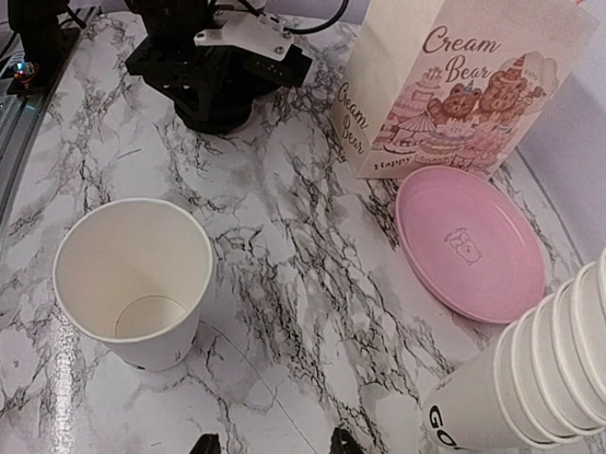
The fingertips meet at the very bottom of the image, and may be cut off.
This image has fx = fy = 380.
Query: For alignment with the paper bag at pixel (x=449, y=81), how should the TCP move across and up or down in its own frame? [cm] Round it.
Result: right 16 cm; up 11 cm
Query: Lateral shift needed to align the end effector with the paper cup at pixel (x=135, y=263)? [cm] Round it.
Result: left 10 cm
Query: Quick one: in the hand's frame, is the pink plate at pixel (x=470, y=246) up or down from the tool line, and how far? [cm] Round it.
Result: down 6 cm
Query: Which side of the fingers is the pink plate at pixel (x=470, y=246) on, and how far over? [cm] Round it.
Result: right 22 cm
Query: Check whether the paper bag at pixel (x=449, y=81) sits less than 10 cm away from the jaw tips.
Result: nope
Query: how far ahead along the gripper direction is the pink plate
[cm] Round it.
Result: 28 cm
